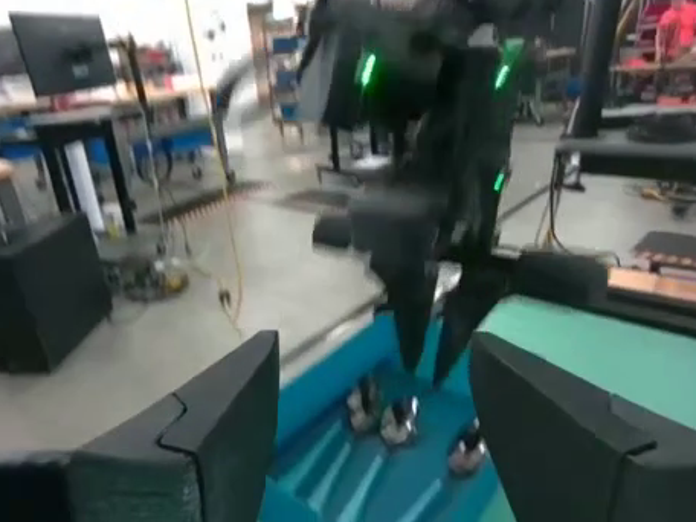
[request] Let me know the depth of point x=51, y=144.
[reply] 282.8 cm.
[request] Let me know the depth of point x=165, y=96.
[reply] 424.5 cm.
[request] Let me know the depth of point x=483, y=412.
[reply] 9.7 cm.
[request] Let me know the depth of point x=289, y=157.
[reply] 593.0 cm.
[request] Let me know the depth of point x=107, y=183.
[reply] 378.3 cm.
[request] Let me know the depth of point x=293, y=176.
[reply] 525.9 cm.
